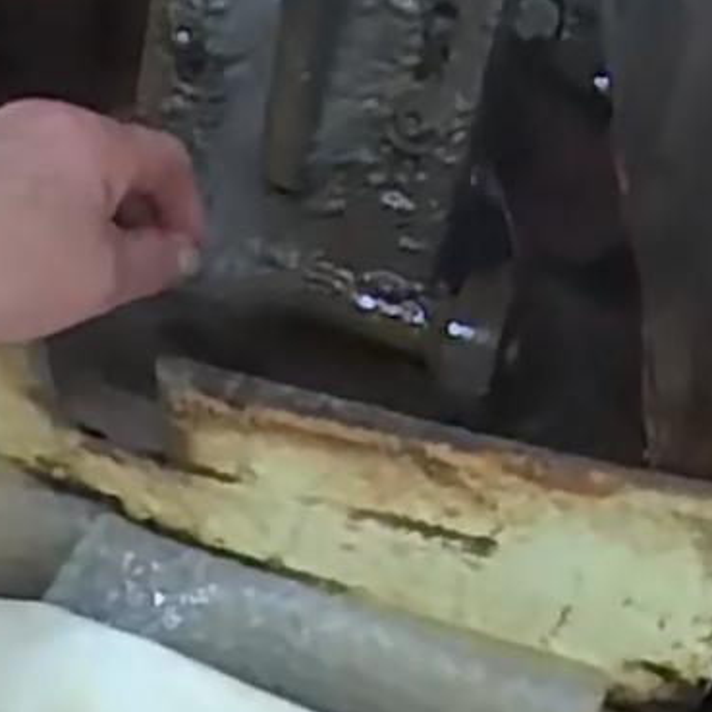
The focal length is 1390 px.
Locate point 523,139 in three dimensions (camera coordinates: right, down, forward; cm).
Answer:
(7.5, -9.6, 62.3)

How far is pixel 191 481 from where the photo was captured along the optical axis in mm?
491

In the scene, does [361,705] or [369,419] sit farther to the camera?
[361,705]

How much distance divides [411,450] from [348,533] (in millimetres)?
71

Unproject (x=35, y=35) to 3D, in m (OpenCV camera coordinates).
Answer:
(-0.169, -0.169, 0.720)

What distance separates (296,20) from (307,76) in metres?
0.025

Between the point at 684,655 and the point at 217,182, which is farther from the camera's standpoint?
the point at 217,182

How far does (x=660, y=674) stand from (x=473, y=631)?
0.223 feet

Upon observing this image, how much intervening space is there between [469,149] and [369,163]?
1.81 inches

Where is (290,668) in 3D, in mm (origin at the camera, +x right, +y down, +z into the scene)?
(-24, 114, 516)

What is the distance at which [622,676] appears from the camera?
51.9 cm

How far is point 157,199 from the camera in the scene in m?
0.462

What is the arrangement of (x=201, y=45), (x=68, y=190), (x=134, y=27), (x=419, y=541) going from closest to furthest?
(x=68, y=190), (x=419, y=541), (x=201, y=45), (x=134, y=27)

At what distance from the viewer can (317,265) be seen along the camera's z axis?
0.637 meters

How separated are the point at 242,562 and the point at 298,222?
179mm

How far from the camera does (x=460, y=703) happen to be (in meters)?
0.512

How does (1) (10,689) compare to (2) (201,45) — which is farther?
(2) (201,45)

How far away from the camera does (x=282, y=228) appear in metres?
0.642

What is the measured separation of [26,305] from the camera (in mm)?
413

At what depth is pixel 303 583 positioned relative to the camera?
0.523m

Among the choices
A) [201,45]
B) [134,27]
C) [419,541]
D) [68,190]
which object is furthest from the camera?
[134,27]

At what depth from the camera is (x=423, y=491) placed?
447 millimetres

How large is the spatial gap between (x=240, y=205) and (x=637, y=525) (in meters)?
0.286
